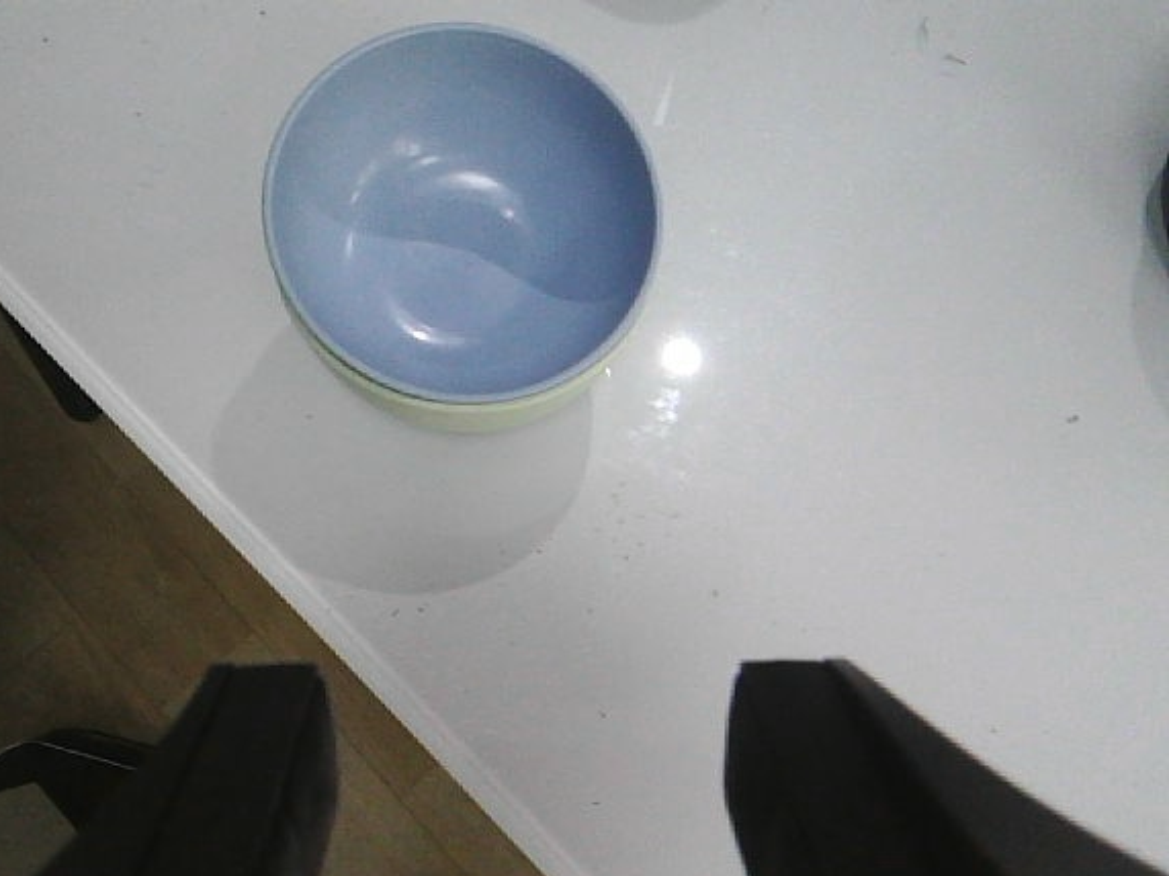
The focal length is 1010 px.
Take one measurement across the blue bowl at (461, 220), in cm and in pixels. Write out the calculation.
Physical size ~ 13.2 cm
Opposite edges: (265, 213), (656, 213)
Apparent size = 656 - 265 = 391 px
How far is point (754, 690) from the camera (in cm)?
10.6
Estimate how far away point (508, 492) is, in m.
0.379
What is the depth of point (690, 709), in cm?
34.9
